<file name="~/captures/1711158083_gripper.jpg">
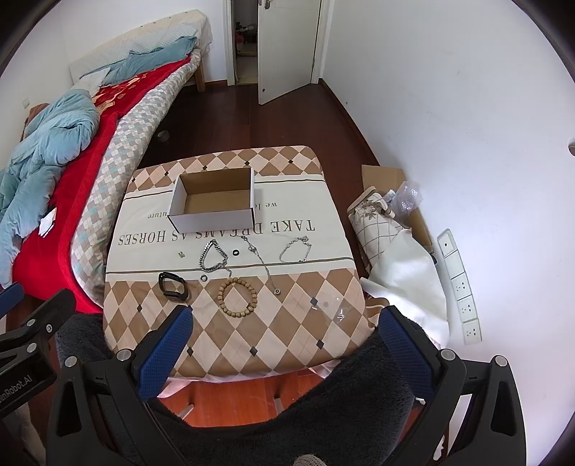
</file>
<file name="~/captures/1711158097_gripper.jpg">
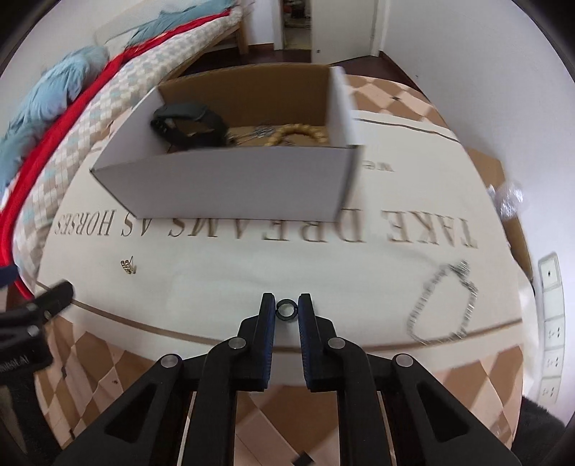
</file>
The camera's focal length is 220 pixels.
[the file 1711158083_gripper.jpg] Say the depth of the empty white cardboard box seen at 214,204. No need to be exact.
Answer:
Roughly 510 mm.
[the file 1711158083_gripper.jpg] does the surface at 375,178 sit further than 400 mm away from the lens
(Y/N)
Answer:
Y
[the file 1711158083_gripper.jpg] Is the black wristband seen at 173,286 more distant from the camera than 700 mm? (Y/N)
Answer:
N
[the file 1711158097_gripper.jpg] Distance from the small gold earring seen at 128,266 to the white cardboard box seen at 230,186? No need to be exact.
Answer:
Approximately 115 mm.
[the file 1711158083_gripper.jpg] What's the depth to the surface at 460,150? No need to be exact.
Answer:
Close to 562 mm.
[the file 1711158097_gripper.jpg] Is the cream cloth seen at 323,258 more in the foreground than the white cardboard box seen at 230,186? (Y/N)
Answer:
N
